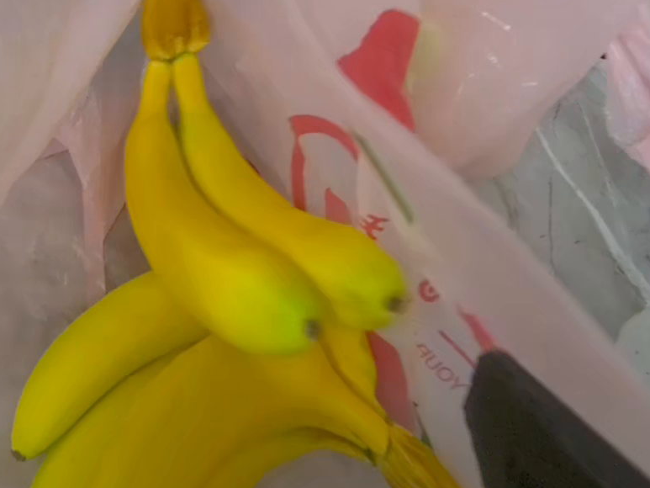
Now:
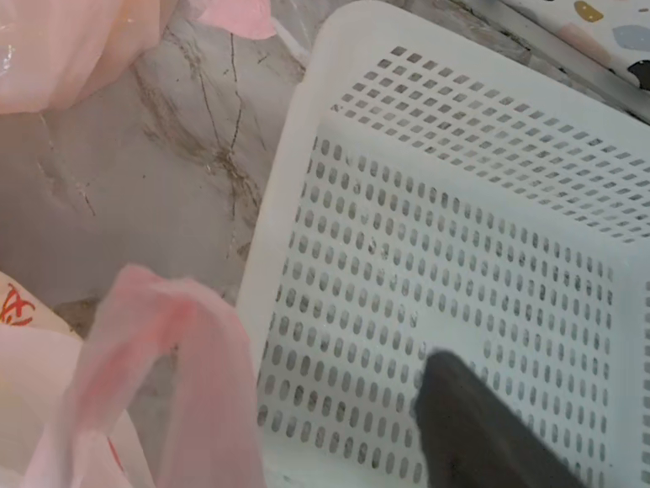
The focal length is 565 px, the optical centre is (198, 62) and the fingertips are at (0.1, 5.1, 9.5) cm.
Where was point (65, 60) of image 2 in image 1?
[511, 124]
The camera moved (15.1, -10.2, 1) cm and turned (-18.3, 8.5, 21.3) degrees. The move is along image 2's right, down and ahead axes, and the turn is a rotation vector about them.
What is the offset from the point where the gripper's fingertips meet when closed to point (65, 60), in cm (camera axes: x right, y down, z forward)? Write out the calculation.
In image 1: (511, 124)
Lens distortion: small
Without the rotation = (511, 124) rotated by (18.3, -8.5, -21.3) degrees = (390, -154)
Parallax in x = 390 - 65 = 325 px
Pixels from centre = 390 - 198 = 192 px
Depth = (focal length * move right - pixels from centre * move ahead) / parallax = (565 * 15.1 - 192 * 1) / 325 = (8531.5 - 192) / 325 = 8339.5 / 325 = 25.7 cm
Right of the camera = (x - centre x) * depth / focal length = (65 - 198) * 25.7 / 565 = -6.0 cm
Down from the camera = (y - centre y) * depth / focal length = (60 - 62) * 25.7 / 565 = -0.1 cm
From the fingertips = (right, down, depth) - fingertips = (-6.0, -0.1, 25.7) - (0.1, 5.1, 9.5) = (-6.1, -5.2, 16.2) cm
Between the fingers? no
